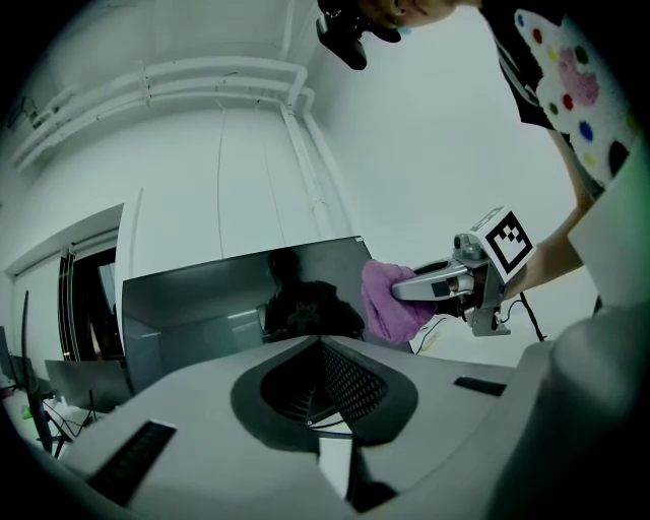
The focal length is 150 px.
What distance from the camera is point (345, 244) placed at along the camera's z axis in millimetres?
418

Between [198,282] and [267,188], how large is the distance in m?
0.756

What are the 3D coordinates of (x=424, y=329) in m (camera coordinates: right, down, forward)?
(0.524, 0.369, 0.669)

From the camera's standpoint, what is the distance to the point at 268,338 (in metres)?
0.262

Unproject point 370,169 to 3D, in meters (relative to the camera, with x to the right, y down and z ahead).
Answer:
(0.355, -0.672, 1.027)

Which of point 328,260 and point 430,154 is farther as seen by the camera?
point 430,154

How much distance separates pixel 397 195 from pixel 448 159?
36.9 centimetres

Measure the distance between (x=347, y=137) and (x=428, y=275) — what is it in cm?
147.1

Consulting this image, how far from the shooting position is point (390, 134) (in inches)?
32.95

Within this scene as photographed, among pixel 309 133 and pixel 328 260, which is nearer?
pixel 328 260

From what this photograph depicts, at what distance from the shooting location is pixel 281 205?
33.20 inches

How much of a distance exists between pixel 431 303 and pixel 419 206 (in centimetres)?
80.5

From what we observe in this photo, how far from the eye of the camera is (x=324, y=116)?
4.413 feet

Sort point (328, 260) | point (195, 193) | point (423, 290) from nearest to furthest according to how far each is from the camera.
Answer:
point (423, 290) < point (328, 260) < point (195, 193)

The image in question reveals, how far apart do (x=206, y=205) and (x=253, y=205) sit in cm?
25.3

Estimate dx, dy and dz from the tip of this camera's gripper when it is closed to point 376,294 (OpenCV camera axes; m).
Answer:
(0.075, 0.002, 0.117)

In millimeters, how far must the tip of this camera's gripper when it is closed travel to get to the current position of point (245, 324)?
226

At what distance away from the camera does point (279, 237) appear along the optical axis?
0.782 m

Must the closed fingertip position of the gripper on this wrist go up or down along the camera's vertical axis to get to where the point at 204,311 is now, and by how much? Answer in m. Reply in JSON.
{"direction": "down", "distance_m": 0.047}

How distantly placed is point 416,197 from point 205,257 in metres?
1.173

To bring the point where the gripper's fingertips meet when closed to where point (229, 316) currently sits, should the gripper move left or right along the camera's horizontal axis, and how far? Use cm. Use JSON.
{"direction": "left", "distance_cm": 18.5}

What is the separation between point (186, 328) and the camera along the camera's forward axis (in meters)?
0.216

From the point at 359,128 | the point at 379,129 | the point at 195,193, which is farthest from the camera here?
the point at 359,128

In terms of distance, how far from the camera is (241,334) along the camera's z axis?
24.9 centimetres

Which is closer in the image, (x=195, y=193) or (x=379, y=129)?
(x=195, y=193)

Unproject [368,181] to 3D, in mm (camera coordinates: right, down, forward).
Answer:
(343, -586, 1062)

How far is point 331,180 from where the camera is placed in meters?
1.032
